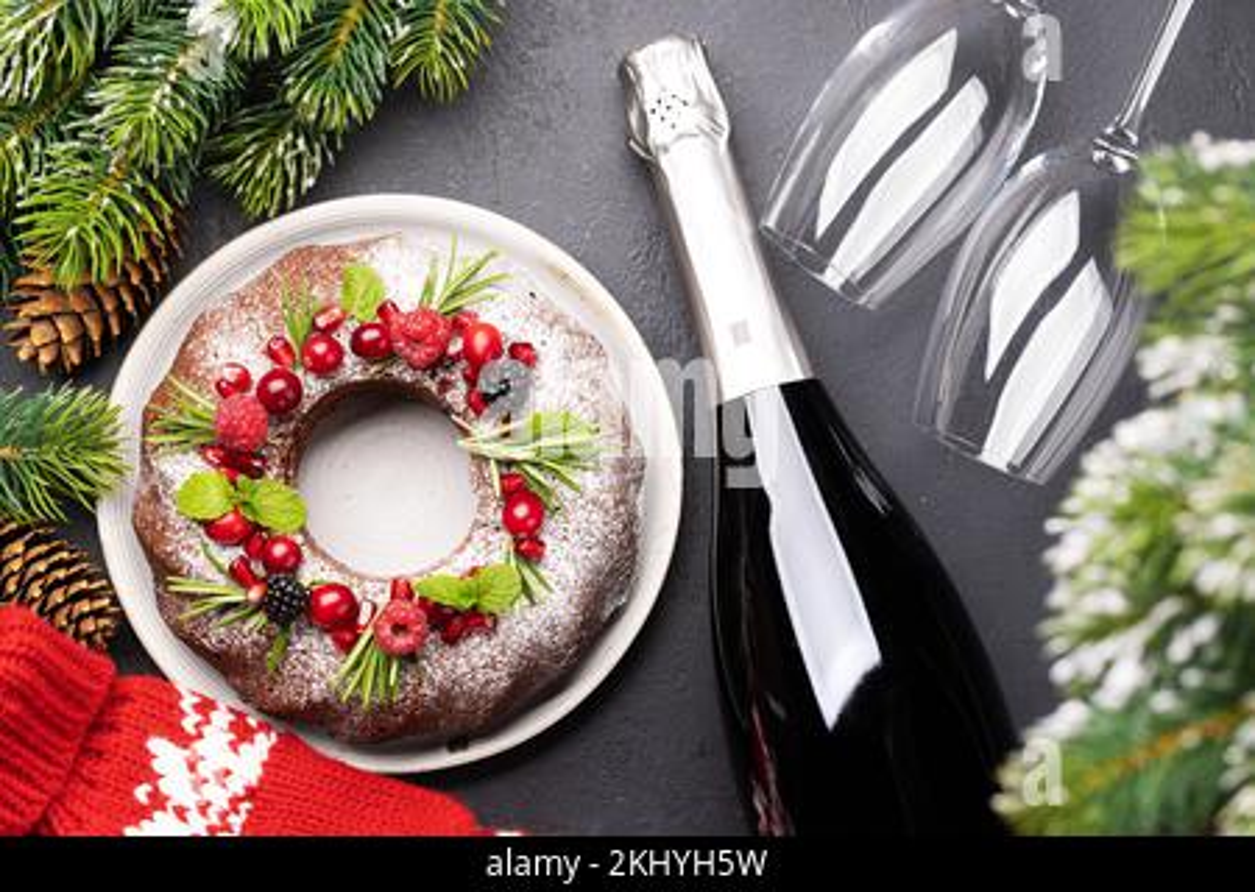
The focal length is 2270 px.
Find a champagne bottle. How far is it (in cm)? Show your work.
Location: (812, 533)
Edges: (656, 43), (907, 829)
Size in the image = sqrt((907 - 656)^2 + (829 - 43)^2) = 825 px
Real size ≈ 27.9 cm
Distance = focal length * real size / size in the image = 2270 * 27.9 / 825 = 76.8 cm
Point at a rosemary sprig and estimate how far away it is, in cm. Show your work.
Location: (539, 450)
Edges: (458, 444), (601, 452)
Size in the image = sqrt((601 - 458)^2 + (452 - 444)^2) = 143 px
Real size ≈ 4.9 cm
Distance = focal length * real size / size in the image = 2270 * 4.9 / 143 = 77.8 cm
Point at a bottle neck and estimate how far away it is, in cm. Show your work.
Location: (709, 218)
Edges: (653, 43), (765, 388)
Size in the image = sqrt((765 - 653)^2 + (388 - 43)^2) = 363 px
Real size ≈ 12.3 cm
Distance = focal length * real size / size in the image = 2270 * 12.3 / 363 = 76.9 cm
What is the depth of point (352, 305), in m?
0.78
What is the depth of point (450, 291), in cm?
79.0
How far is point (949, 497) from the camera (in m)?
0.83
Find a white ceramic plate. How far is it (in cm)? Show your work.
Location: (561, 291)
Edges: (126, 363), (679, 519)
Size in the image = sqrt((679 - 126)^2 + (519 - 363)^2) = 575 px
Real size ≈ 20.8 cm
Distance = focal length * real size / size in the image = 2270 * 20.8 / 575 = 82.1 cm
